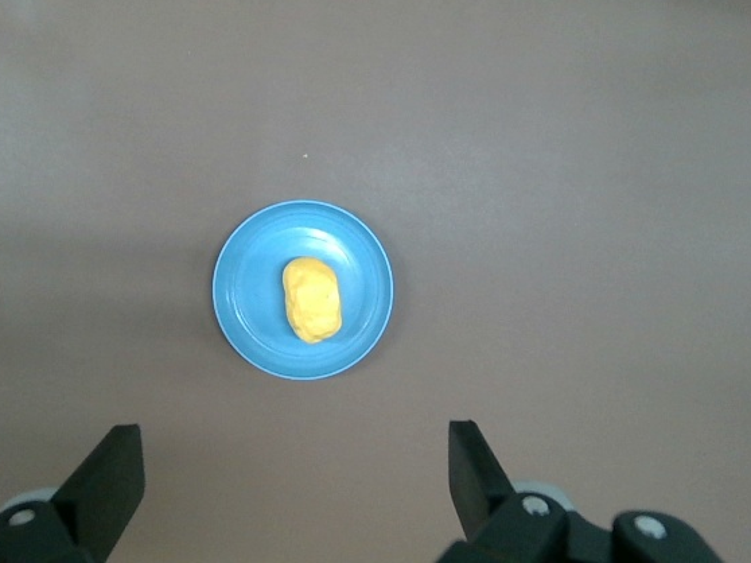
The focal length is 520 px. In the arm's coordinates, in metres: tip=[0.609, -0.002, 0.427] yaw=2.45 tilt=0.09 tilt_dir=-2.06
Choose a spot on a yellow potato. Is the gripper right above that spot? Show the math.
Yellow potato: at (314, 306)
Going straight down, the gripper lands at: (323, 287)
Offset right in the image ≈ -0.010 m
Offset up in the image ≈ -0.020 m
Image right, in the arm's axes = (cos(yaw), sin(yaw)) = (cos(2.45), sin(2.45)) = (-0.770, 0.638)
Image up, in the arm's axes = (-sin(yaw), cos(yaw)) = (-0.638, -0.770)
Move = offset right * image right + offset up * image up = -0.010 * (-0.770, 0.638) + (-0.020) * (-0.638, -0.770) = (0.020, 0.009) m
New position = tip + move = (0.609, -0.002) + (0.020, 0.009) = (0.629, 0.007) m
Distance to move = sqrt(0.020^2 + 0.009^2) = 0.022 m
Lined up (within 0.02 m)? 0.022 >= 0.02, so no
